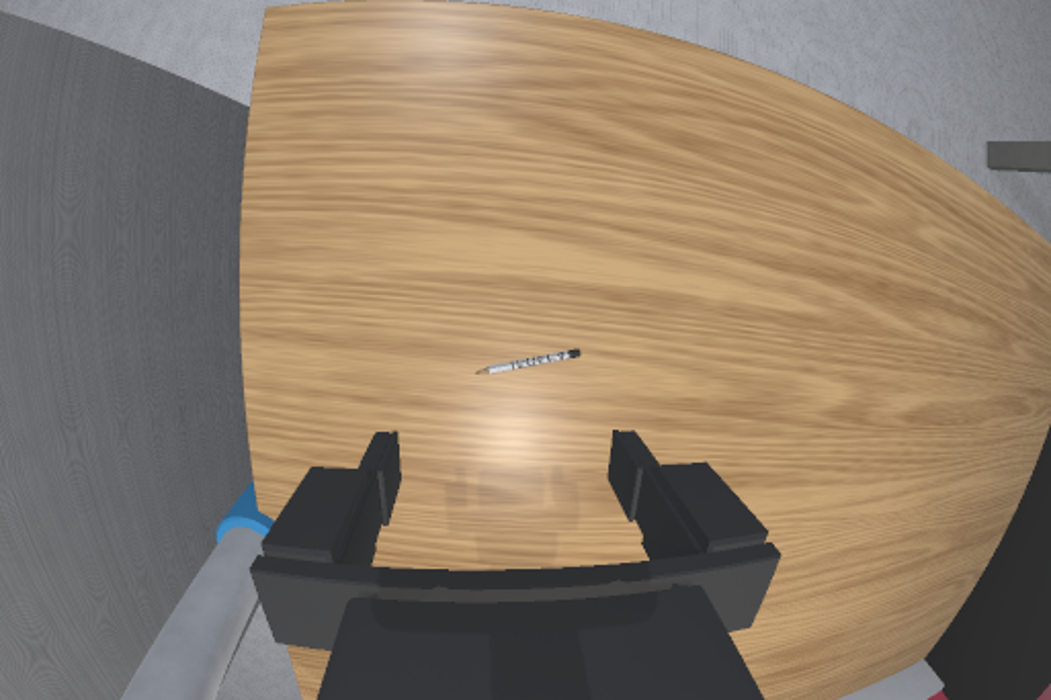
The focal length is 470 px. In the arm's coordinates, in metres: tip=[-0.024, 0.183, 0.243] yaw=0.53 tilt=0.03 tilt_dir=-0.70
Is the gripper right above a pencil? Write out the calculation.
Pencil: at (531, 361)
Where the gripper would land: (486, 314)
Gap right in the picture: about 0.040 m
Gap up in the picture: about -0.039 m
Picture right, in the arm's axes = (cos(yaw), sin(yaw)) = (cos(0.53), sin(0.53)) = (0.863, 0.506)
Picture up, in the arm's axes = (-sin(yaw), cos(yaw)) = (-0.506, 0.863)
Move = gap right * picture right + gap up * picture up = 0.040 * (0.863, 0.506) + (-0.039) * (-0.506, 0.863) = (0.054, -0.013) m
Target = tip + move = (-0.024, 0.183) + (0.054, -0.013) = (0.030, 0.170) m
Distance to move = sqrt(0.054^2 + (-0.013)^2) = 0.056 m
Lined up (within 0.02 m)? 0.056 >= 0.02, so no
